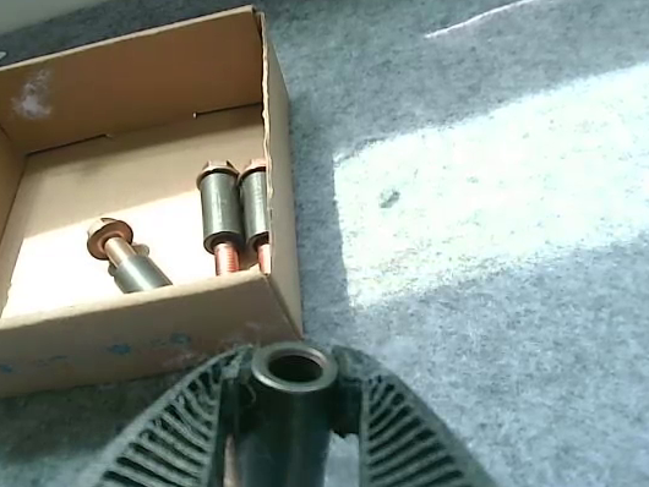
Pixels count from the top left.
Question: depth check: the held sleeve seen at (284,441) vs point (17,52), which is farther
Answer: point (17,52)

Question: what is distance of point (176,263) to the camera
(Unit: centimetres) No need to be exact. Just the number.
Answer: 25

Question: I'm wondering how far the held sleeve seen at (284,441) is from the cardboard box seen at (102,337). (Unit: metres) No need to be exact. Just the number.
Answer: 0.10

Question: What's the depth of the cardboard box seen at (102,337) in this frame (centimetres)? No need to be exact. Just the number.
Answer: 19

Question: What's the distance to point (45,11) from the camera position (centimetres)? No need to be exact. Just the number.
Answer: 41

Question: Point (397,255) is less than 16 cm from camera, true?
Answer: Nope

